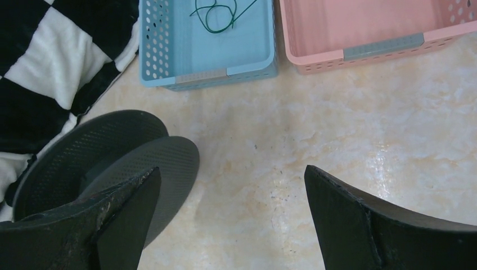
Which of the gripper's sides, left or right, faces away from the perforated spool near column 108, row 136 from the wrist camera's view?

Right

Which of the image's two halves, right or left, should you print if you want the perforated spool in the print?

Left

